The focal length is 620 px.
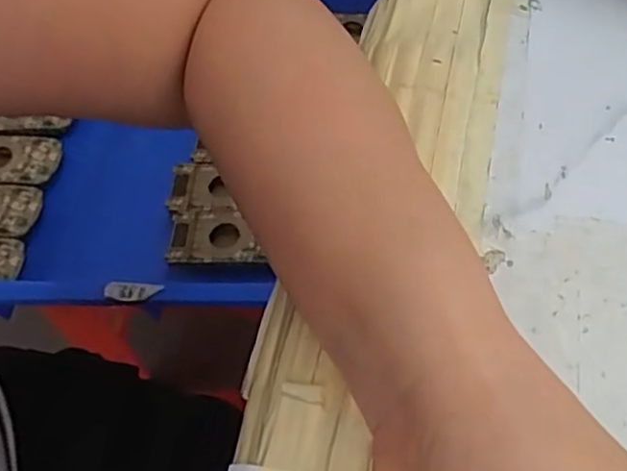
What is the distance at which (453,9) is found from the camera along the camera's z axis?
0.300 m

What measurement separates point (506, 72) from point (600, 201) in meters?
0.079

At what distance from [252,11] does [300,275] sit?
118 mm

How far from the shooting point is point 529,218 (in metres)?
0.249

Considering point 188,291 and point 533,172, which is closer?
point 533,172

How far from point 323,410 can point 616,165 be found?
6.30 inches

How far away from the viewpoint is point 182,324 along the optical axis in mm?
673

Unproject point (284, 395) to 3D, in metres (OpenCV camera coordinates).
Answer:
(-0.008, 0.054, 0.226)

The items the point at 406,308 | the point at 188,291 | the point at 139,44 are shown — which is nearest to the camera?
the point at 406,308

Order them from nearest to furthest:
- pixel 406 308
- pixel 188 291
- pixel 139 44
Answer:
pixel 406 308, pixel 139 44, pixel 188 291

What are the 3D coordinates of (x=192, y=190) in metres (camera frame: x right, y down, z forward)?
(-0.104, -0.043, 0.596)

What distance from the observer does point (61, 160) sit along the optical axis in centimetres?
65.9

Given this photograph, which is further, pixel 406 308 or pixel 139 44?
pixel 139 44

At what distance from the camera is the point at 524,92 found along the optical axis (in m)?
0.276

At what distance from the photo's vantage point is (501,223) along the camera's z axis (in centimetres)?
24.9

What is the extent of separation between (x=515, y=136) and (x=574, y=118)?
30 mm

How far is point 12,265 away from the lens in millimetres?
594

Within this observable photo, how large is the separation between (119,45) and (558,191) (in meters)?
0.184

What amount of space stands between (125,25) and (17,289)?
33.1cm

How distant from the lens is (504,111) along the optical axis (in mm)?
274

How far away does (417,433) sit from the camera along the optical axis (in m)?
0.141

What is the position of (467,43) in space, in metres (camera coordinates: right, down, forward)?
(0.075, -0.094, 0.290)
